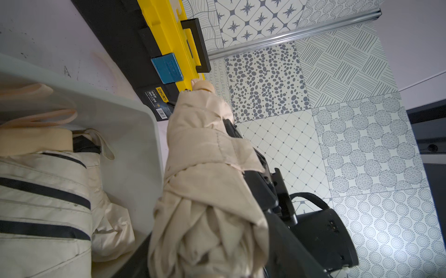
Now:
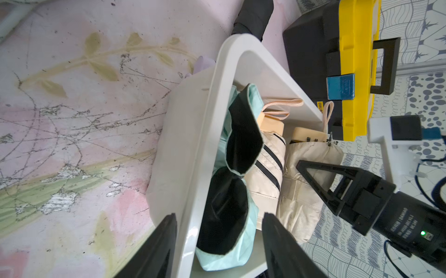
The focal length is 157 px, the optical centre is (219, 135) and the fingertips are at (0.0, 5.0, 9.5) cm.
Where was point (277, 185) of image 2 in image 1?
[74, 235]
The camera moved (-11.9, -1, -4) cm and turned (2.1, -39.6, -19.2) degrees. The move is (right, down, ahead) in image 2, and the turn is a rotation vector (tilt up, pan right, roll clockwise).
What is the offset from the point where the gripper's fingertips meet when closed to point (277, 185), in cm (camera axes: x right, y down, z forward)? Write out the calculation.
Match in image 1: (74, 235)
Lens distortion: small
With the camera's turn undone = (74, 235) rotated by (-2.1, 39.6, 19.2) degrees = (192, 188)
Shift in x = 192 - 277 = -85 px
Pixels from centre = 192 - 219 = -27 px
Depth = (focal length * move right - pixels from centre * move ahead) / shift = (157 * (-11.9) - (-27) * (-4)) / (-85) = (-1868.3 - 108) / (-85) = -1976.3 / (-85) = 23.3 cm
Right of the camera: about 8.5 cm
Down from the camera: about 7.0 cm
From the fingertips = (right, down, depth) - fingertips = (8.5, 7.0, 23.3) - (0.0, 5.0, 9.5) = (8.5, 2.0, 13.8) cm
Between the fingers? no
